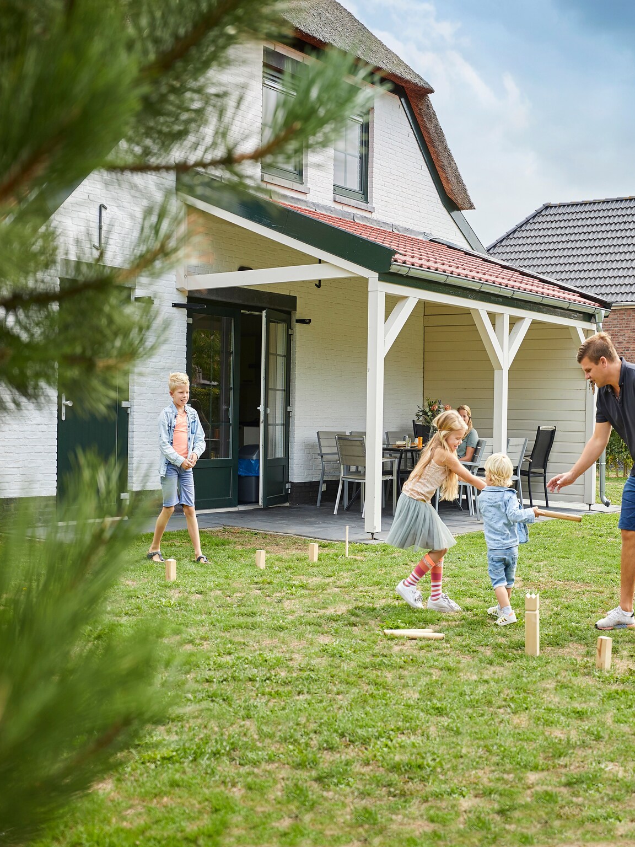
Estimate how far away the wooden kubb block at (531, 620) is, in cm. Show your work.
Edge pixels: (532, 593), (532, 655)
Physical size ~ 36.7 cm
Size in the image = 655 - 593 = 62 px
Focal length ~ 920 px
Depth = focal length * physical size / size in the image = 920 * 36.7 / 62 = 544.6 cm
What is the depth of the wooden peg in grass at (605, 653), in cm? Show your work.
Edge pixels: (604, 635), (603, 670)
Physical size ~ 19.9 cm
Size in the image = sqrt((604 - 603)**2 + (670 - 635)**2) = 35 px
Depth = focal length * physical size / size in the image = 920 * 19.9 / 35 = 523.1 cm
